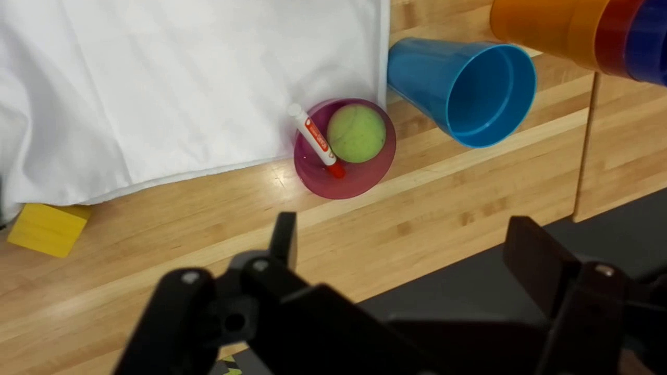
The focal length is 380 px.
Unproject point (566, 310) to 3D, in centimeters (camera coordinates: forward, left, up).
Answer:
(9.0, -5.4, -2.9)

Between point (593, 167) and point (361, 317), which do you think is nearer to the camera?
point (361, 317)

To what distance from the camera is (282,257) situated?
0.404 feet

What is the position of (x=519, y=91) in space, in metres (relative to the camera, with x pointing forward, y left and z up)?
(0.348, -0.169, 0.088)

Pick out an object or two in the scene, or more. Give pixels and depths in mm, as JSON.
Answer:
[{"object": "white marker", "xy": [315, 136], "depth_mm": 389}, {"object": "green tennis ball", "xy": [357, 133], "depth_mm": 398}, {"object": "upright blue cup", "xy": [422, 78], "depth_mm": 360}, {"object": "yellow block", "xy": [49, 229], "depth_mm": 366}, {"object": "pink bowl", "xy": [344, 184], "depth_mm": 458}]

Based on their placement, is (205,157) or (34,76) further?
(205,157)

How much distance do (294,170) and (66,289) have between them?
11.80 inches

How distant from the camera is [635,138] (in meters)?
0.641

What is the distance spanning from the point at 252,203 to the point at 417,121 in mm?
231

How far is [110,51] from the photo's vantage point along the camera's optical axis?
0.351 meters

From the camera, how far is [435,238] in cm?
58.0

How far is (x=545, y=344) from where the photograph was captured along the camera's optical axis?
0.251 feet

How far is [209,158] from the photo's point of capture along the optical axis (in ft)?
1.386

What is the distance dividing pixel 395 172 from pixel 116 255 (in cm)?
35.7

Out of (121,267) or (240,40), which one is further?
(121,267)

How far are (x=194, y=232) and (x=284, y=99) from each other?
196 millimetres

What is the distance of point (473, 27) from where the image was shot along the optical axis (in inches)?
17.77

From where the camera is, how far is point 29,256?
0.417 meters
